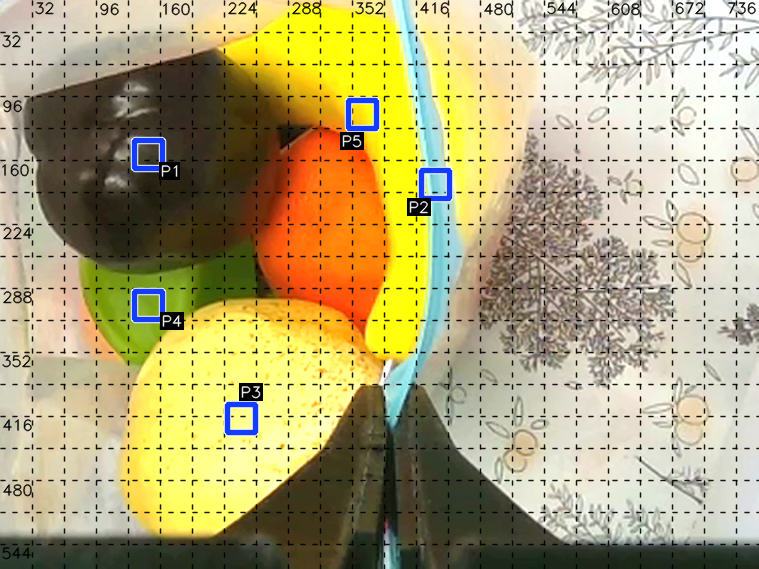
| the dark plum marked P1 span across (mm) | 61 |
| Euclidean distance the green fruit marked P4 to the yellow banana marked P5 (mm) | 85 |
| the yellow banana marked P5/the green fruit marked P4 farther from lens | green fruit |
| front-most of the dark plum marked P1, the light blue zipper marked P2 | light blue zipper |
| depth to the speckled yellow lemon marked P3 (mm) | 174 |
